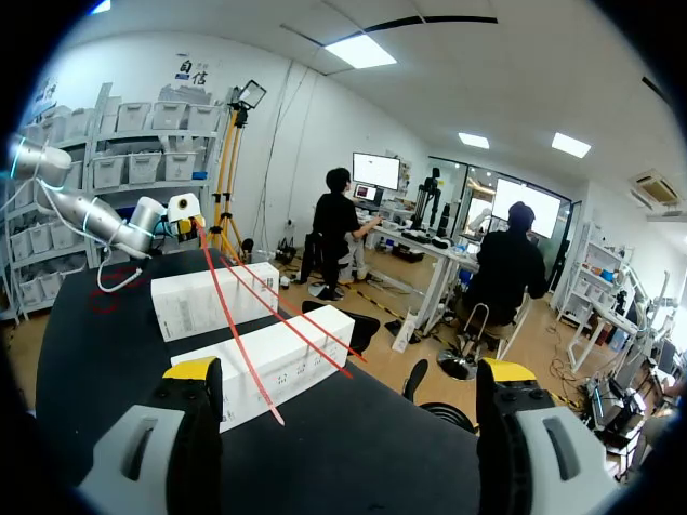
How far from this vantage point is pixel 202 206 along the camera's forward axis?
6.506ft

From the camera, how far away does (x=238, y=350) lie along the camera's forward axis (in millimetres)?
249

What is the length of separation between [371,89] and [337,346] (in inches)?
143.15

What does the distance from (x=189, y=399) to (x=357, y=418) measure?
0.317 metres

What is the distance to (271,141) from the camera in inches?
94.97

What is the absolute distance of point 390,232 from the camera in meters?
1.930

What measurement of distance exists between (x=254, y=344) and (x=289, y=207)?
9.545 ft

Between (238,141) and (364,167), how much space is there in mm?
1444

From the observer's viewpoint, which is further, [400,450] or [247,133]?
[247,133]

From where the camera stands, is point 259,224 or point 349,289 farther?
point 259,224

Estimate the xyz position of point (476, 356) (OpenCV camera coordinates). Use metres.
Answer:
(1.061, 0.787, 1.473)

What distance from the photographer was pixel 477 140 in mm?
3464

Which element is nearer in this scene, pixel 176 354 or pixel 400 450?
pixel 400 450

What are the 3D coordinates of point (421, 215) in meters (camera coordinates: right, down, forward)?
(1.371, -0.742, 3.825)

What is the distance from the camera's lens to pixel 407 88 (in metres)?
2.447

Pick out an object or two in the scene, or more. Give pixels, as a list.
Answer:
- tape (230,324)

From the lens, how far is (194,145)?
1.286 meters

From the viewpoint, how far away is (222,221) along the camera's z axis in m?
2.011
